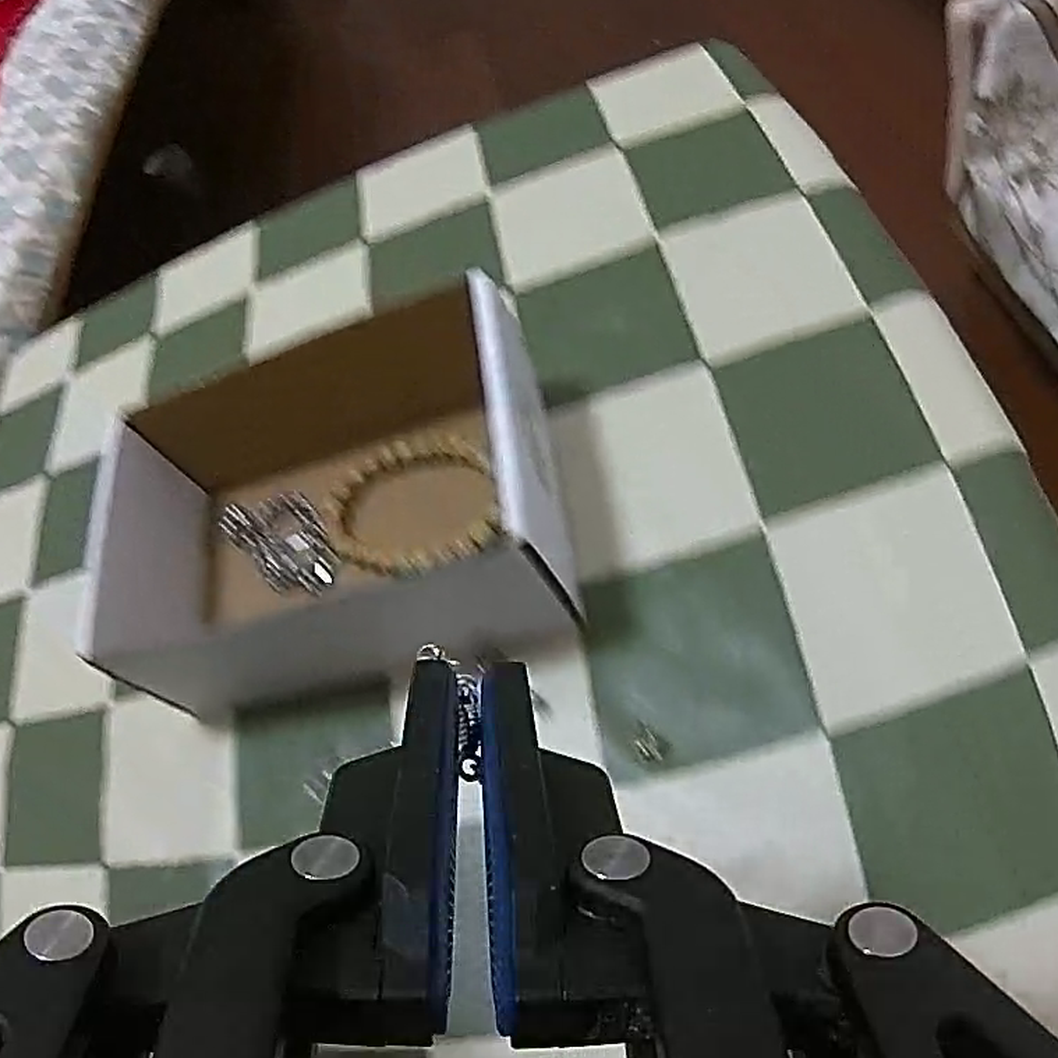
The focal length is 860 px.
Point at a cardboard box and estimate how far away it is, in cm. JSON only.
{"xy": [244, 654], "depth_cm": 31.0}
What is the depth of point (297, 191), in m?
1.376
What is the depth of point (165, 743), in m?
0.356
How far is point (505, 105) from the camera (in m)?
1.290
